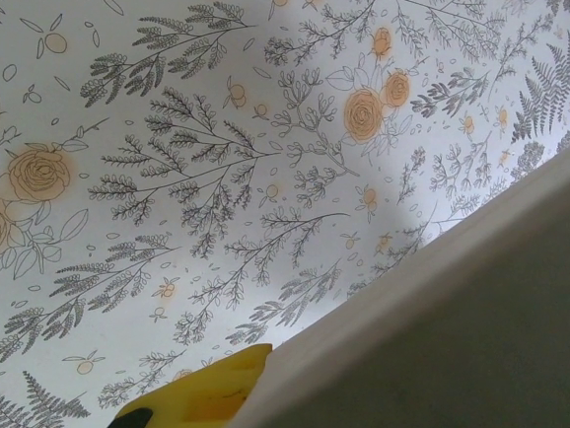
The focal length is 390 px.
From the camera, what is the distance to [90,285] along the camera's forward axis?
0.216m

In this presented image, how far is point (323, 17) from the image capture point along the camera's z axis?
0.265 m

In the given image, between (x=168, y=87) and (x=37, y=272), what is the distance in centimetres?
12.4

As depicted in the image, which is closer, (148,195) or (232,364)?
(232,364)

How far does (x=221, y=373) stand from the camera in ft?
0.251

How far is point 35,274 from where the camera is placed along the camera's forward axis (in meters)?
0.199

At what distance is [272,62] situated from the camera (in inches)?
9.87

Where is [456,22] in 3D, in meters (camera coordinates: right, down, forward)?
(0.148, -0.166, 0.337)

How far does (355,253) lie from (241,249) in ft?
0.356

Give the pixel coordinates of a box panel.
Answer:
[451,341]

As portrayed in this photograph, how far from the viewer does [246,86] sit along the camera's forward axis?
24.4 centimetres

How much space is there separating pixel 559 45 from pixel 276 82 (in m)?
0.371

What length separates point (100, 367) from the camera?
0.227 m

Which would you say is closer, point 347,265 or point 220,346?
point 220,346

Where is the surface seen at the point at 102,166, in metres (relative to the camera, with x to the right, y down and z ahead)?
(-0.100, -0.026, 0.207)

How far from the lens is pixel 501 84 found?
1.279 ft

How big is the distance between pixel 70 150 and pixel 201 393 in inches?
6.83

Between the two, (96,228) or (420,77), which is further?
(420,77)
